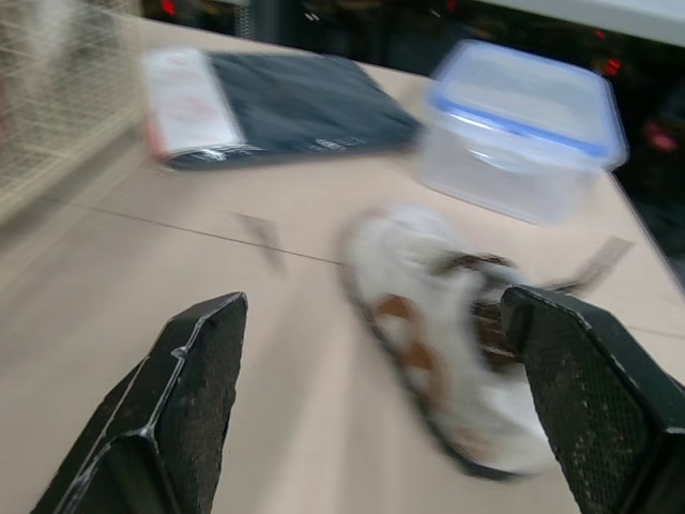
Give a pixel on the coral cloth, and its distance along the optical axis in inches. I can't find the coral cloth in this picture.
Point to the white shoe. (429, 322)
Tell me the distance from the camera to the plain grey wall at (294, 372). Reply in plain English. There isn't a plain grey wall in this view.
